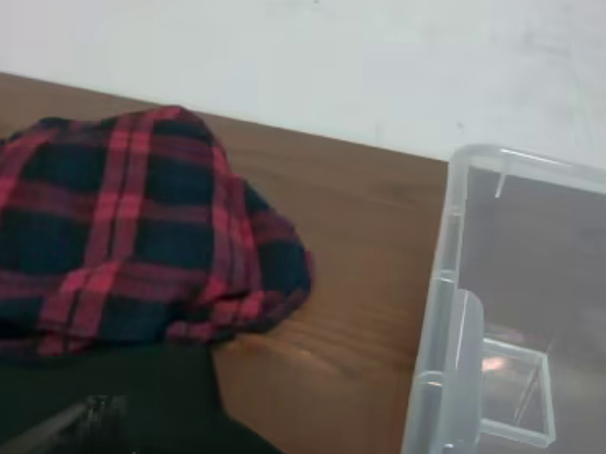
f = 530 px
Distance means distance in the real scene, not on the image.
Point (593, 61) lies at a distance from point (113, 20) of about 20.6 in.
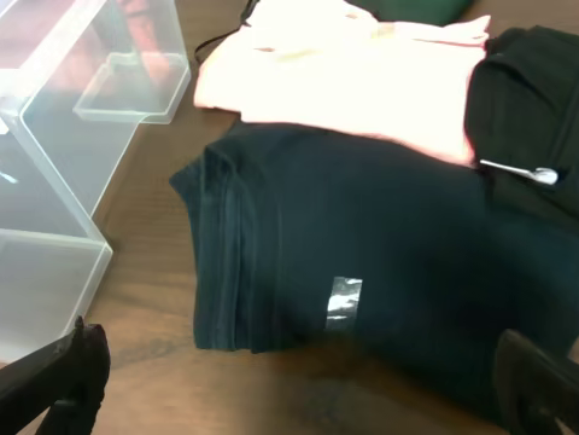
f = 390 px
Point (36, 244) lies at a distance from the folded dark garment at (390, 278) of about 8.2 in.
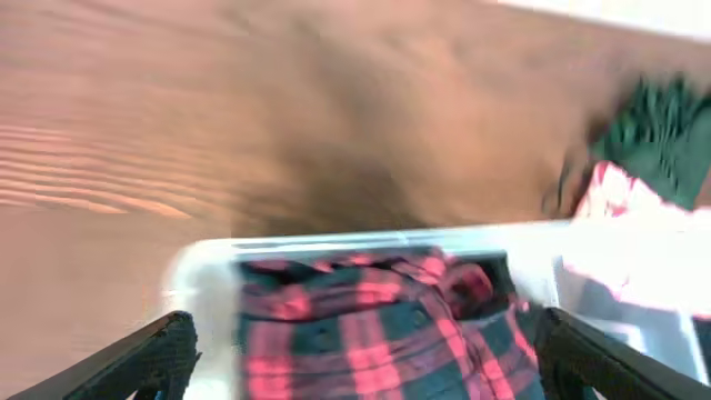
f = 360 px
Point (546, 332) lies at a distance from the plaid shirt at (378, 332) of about 7.0 in.
